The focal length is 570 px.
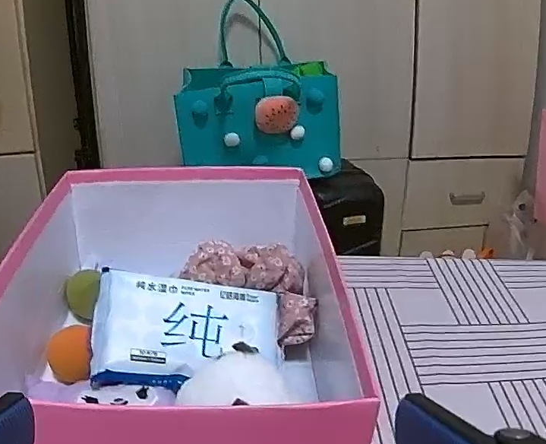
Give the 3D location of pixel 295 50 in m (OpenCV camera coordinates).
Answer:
(0.053, -0.363, 1.168)

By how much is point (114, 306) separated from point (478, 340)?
0.296 m

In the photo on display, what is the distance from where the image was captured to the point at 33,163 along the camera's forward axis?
4.170ft

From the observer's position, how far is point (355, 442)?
23.1 cm

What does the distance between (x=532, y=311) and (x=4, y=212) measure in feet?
4.042

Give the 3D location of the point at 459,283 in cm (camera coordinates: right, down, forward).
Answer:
(18.4, 5.7, 53.2)

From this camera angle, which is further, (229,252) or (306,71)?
(306,71)

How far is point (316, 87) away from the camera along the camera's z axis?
3.317 feet

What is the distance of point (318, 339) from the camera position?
38.2cm

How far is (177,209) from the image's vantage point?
0.486 metres

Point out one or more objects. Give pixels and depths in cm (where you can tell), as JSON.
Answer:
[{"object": "orange ball", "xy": [67, 353], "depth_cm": 36.7}, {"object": "green ball", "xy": [83, 292]}, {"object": "floral scrunchie", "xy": [256, 269], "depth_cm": 40.3}, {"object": "white plush", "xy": [241, 379], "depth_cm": 28.3}]

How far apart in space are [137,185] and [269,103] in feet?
1.793

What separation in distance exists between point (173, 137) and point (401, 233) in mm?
612

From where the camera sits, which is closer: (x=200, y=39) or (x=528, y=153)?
(x=200, y=39)

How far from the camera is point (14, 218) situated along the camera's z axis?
4.329ft

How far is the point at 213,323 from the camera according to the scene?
364mm

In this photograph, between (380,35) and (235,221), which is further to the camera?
(380,35)

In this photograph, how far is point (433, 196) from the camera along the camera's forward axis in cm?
137.9
